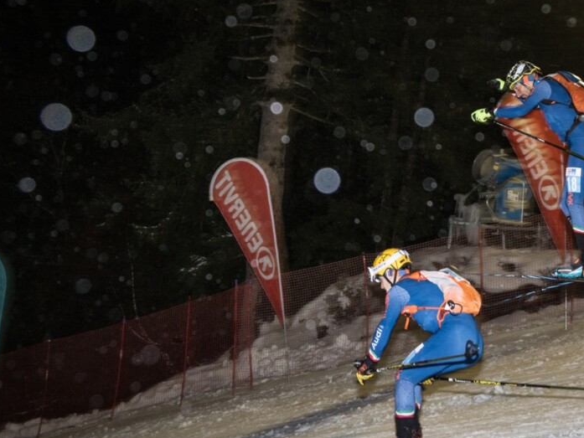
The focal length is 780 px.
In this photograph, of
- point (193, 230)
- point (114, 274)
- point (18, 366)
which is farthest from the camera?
point (114, 274)

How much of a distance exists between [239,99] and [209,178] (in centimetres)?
236

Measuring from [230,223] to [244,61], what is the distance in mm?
8829

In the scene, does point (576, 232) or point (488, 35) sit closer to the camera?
point (576, 232)

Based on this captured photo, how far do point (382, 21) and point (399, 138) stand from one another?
18.5 feet

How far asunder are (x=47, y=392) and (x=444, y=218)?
50.5 feet

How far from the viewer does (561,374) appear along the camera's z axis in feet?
32.0

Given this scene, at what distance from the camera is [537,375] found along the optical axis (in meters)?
10.1

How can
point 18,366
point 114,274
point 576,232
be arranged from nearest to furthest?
point 576,232, point 18,366, point 114,274

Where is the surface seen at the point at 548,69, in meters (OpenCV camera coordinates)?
(8.58, -5.01, 26.18)

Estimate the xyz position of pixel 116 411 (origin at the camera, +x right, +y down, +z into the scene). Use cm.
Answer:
(-361, 396, 1600)

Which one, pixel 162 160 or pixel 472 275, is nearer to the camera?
pixel 472 275

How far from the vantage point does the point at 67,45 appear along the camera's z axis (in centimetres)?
3771

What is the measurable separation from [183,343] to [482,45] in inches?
474

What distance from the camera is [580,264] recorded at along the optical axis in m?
8.38

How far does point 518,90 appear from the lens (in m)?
8.04

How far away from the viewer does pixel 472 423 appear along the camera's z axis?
8.35 metres

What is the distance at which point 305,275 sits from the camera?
15.6 metres

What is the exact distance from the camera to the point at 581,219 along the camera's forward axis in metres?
8.36

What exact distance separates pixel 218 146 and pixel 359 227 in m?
6.72

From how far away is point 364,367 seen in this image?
6752 millimetres

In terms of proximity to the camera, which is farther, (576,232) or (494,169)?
(494,169)

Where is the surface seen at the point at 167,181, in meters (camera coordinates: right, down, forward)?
(-3.18, -0.96, 20.02)
